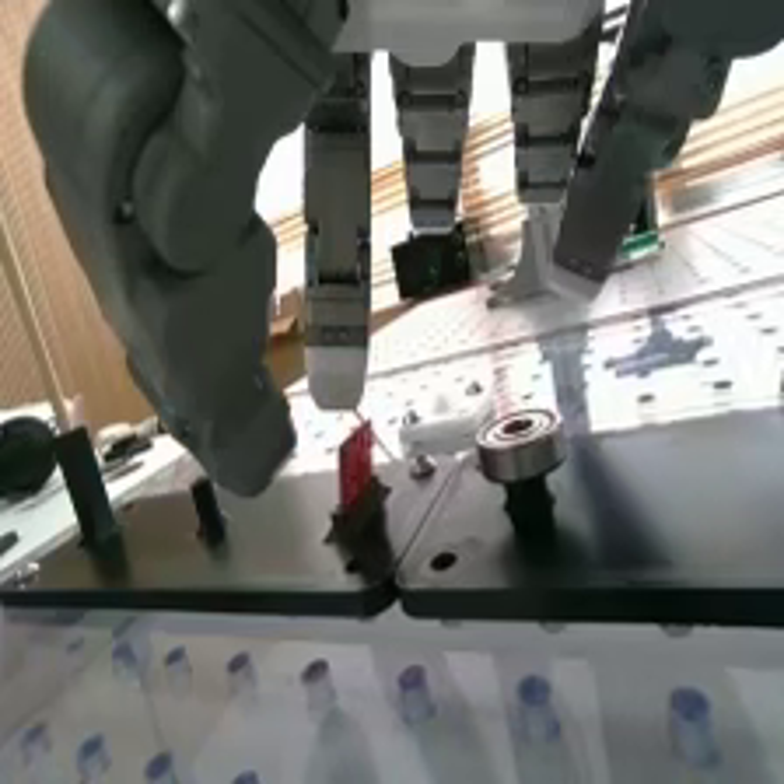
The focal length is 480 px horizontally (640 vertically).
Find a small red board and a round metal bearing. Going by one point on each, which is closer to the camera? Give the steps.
Small red board: pixel (355, 463), depth ≈ 15.8 cm
Round metal bearing: pixel (530, 446), depth ≈ 11.9 cm
Comparison: 11.9 < 15.8
Closer to the camera: round metal bearing
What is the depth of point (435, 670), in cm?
9.9
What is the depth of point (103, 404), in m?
2.631
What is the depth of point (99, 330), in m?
2.663
